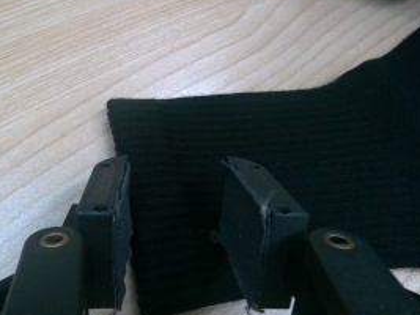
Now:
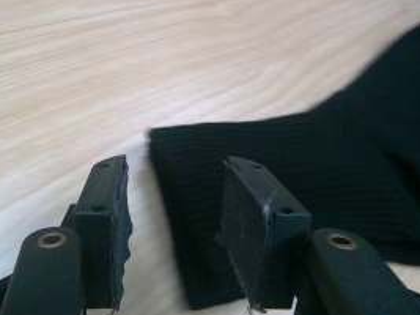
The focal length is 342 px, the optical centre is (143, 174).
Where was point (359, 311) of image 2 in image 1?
on the gripper
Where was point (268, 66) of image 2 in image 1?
[251, 7]
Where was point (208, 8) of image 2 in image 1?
out of view
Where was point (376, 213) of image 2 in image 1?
[391, 184]
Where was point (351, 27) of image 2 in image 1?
out of view
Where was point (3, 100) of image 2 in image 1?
out of view
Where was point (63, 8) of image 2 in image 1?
out of view
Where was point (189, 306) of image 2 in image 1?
out of view
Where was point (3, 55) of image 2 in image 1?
out of view
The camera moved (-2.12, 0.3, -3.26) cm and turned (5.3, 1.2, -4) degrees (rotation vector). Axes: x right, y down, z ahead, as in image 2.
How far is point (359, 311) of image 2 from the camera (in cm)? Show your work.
Match in image 1: it moves with the camera, so can't triangulate
Depth ≈ 5.1 cm
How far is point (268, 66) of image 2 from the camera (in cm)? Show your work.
Match in image 1: (251, 7)
Lens distortion: small
Without the rotation = (251, 7) rotated by (-5.3, -1.2, 4) degrees = (249, 53)
Disparity in x = 249 − 268 = -19 px
Pixels from centre = 249 − 143 = 106 px
Depth = (focal length × move right − pixels from centre × move ahead) ÷ disparity = (342 × (-2.12) − 106 × (-3.26)) ÷ (-19) = (-725.04 − (-345.56)) ÷ (-19) = -379.48 ÷ (-19) = 20.0 cm
